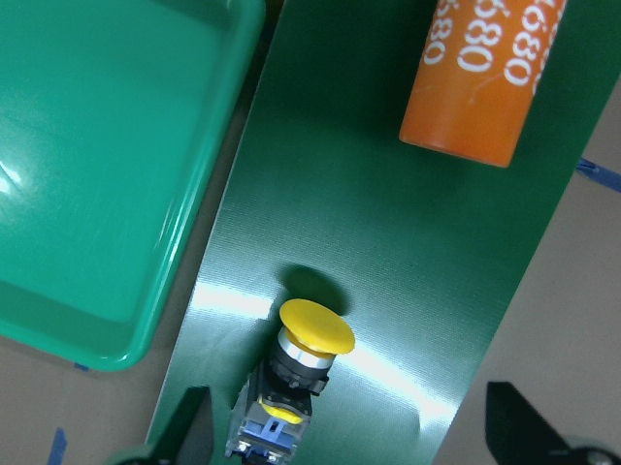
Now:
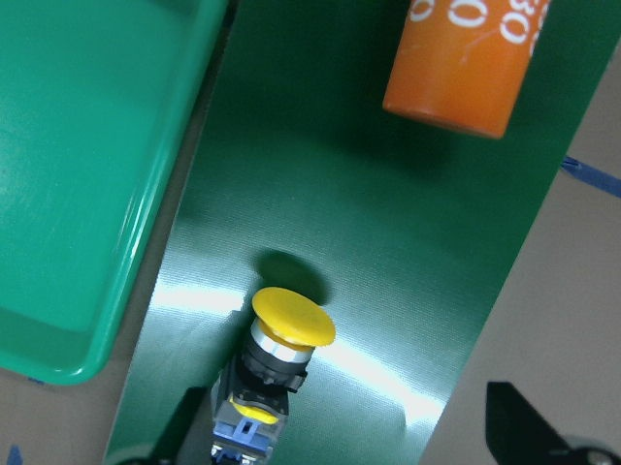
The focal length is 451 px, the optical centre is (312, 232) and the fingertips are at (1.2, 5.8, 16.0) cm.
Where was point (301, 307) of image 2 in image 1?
[324, 317]
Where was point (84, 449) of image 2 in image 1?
[124, 434]
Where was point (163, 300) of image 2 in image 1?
[198, 310]
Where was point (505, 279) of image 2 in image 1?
[513, 293]
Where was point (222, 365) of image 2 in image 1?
[251, 369]
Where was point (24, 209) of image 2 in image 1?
[74, 209]
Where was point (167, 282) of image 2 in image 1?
[203, 290]
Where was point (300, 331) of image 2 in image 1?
[323, 340]
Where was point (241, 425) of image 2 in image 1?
[268, 424]
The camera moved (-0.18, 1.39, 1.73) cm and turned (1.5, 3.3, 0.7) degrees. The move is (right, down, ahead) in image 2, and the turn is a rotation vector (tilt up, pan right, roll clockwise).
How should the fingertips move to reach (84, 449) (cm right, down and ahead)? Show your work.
Match in image 1: (124, 434)
Lens distortion: small
With the camera's turn undone = (124, 434) rotated by (-1.5, -3.3, -0.7) degrees = (93, 456)
Parallax in x = 93 - 84 = 9 px, too small to triangulate
Estimated depth ≈ 30.1 cm
Right of the camera = (x - centre x) * depth / focal length = (84 - 312) * 30.1 / 451 = -15.2 cm
Down from the camera = (y - centre y) * depth / focal length = (449 - 232) * 30.1 / 451 = 14.5 cm
Offset = (right, down, depth) - fingertips = (-15.2, 14.5, 30.1) - (1.2, 5.8, 16.0) = (-16.4, 8.7, 14.1) cm
Between the fingers? no
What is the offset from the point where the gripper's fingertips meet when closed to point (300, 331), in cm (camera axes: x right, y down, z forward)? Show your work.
Match in image 1: (323, 340)
Lens distortion: small
With the camera's turn undone = (323, 340) rotated by (-1.5, -3.3, -0.7) degrees = (298, 353)
Parallax in y = 353 - 331 = 22 px
Pixels from centre = 353 - 232 = 121 px
Depth = (focal length * move down - pixels from centre * move ahead) / parallax = (451 * 1.39 - 121 * 1.73) / 22 = (626.89 - 209.33) / 22 = 417.56 / 22 = 19.0 cm
Right of the camera = (x - centre x) * depth / focal length = (300 - 312) * 19.0 / 451 = -0.5 cm
Down from the camera = (y - centre y) * depth / focal length = (331 - 232) * 19.0 / 451 = 4.2 cm
Offset = (right, down, depth) - fingertips = (-0.5, 4.2, 19.0) - (1.2, 5.8, 16.0) = (-1.7, -1.6, 3.0) cm
Between the fingers? no
